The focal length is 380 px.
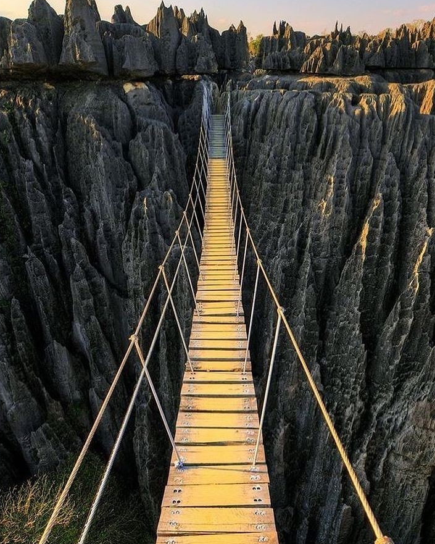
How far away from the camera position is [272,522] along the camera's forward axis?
3.47 meters

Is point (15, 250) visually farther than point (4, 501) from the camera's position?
Yes

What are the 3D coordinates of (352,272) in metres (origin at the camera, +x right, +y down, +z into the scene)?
(3.25, 0.01, 9.20)

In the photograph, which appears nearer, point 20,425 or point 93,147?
point 20,425

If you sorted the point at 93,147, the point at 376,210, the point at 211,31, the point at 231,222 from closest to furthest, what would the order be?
1. the point at 376,210
2. the point at 231,222
3. the point at 93,147
4. the point at 211,31

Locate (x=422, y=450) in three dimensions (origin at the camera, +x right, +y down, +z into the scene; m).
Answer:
(4.46, 3.87, 8.31)

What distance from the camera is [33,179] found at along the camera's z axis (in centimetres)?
1218

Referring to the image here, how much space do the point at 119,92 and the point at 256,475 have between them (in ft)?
45.5

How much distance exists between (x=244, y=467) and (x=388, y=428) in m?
6.01

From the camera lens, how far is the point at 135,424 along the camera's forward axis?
11.6m

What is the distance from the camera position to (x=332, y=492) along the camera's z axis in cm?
912

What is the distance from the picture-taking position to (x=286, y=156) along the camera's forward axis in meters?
10.8

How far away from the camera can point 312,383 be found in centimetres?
349

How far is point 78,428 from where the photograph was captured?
1141 cm

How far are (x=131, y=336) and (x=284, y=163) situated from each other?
28.0 feet

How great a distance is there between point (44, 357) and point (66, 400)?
1471 millimetres

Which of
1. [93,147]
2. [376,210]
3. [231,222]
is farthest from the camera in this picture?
[93,147]

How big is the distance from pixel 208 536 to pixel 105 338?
30.5 feet

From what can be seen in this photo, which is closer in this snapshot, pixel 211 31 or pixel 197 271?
pixel 197 271

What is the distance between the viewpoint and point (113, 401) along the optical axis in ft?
38.5

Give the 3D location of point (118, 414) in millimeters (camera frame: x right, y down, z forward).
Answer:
(-3066, 4427, 11899)

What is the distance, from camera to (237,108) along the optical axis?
1417 cm

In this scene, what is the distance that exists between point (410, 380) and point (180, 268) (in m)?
6.63
